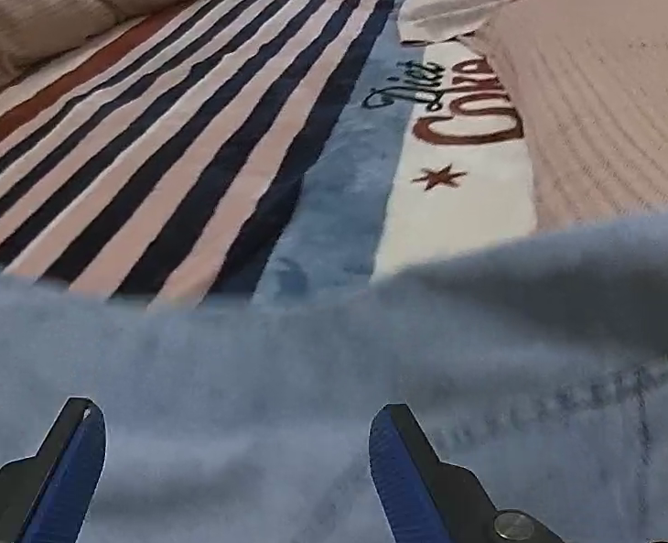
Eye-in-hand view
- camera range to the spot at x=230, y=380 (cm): 21.9
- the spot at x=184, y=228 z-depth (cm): 39.6
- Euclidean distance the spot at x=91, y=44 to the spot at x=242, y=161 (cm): 63.0
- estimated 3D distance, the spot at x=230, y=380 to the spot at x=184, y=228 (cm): 20.4
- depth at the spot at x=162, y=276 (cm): 35.2
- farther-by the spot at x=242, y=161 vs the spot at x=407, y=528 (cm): 37.6
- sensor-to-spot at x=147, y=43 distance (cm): 85.4
